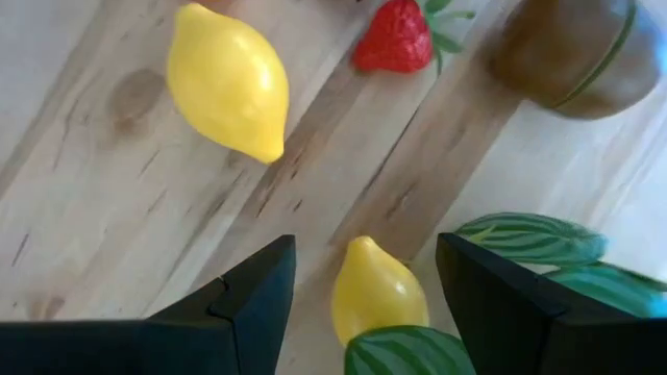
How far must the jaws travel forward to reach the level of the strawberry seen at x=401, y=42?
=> 2.0 in.
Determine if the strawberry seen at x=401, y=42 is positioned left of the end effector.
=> No.
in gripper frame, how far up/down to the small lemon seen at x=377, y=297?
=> Down 1.4 in.
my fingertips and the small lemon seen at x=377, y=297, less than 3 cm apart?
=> No.
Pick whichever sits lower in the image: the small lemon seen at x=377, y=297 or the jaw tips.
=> The small lemon seen at x=377, y=297.
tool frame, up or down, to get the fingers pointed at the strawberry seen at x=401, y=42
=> Up.
